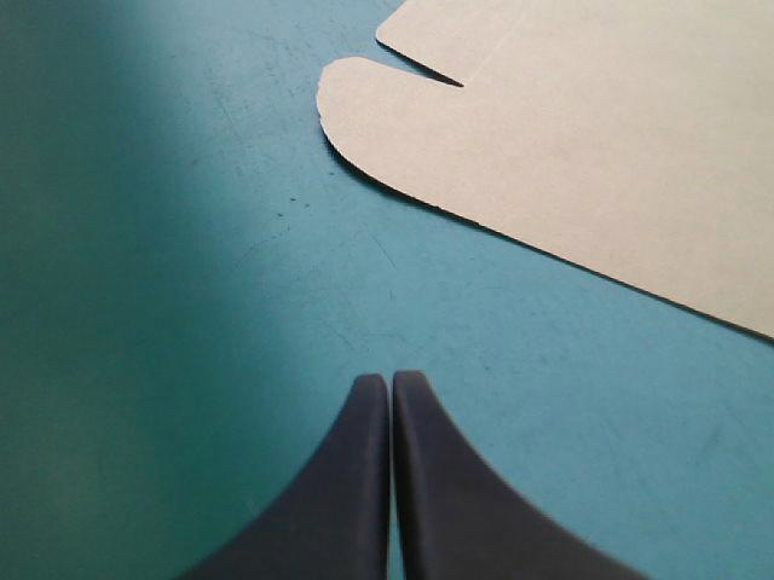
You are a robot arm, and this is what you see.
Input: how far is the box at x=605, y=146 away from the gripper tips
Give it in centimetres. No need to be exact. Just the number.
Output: 27
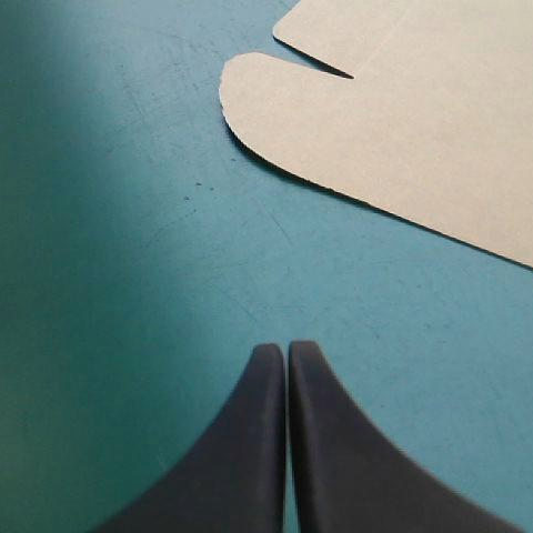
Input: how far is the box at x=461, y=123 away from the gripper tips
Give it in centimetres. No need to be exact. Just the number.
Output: 27
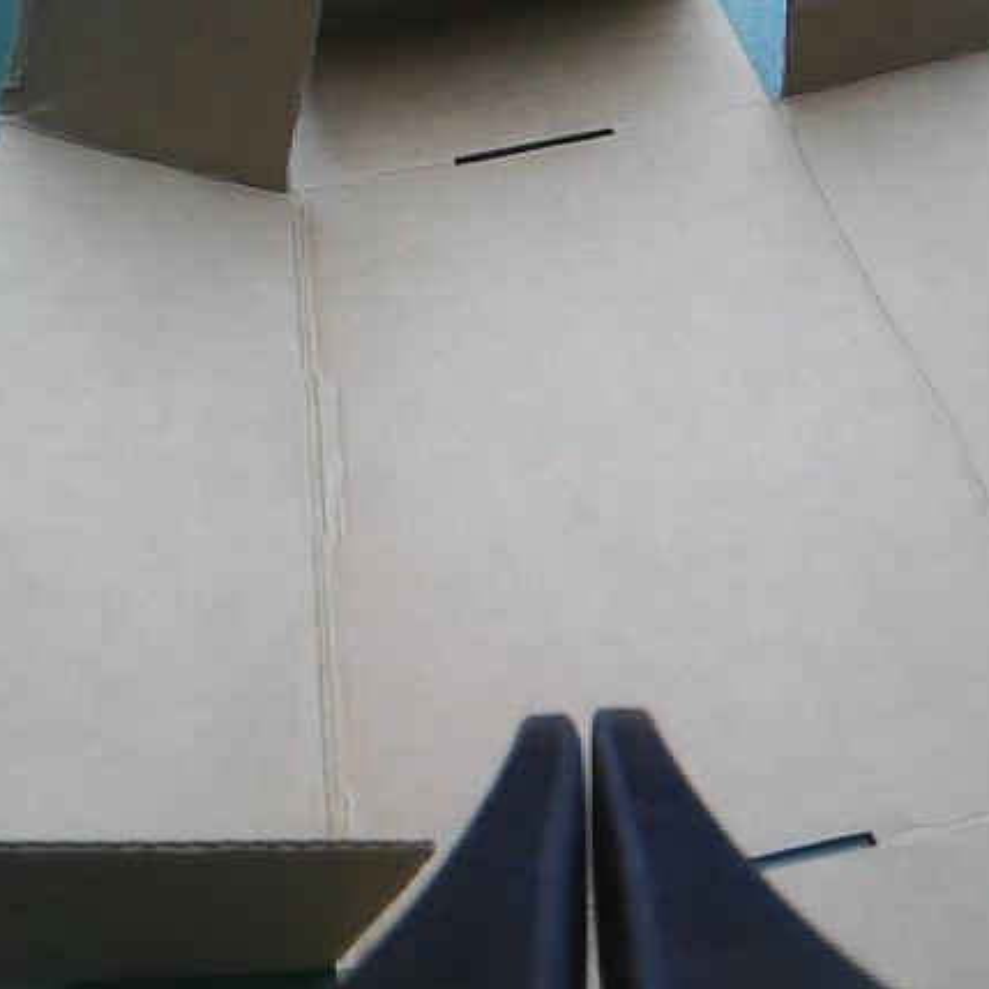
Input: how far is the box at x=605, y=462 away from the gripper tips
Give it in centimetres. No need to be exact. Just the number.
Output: 20
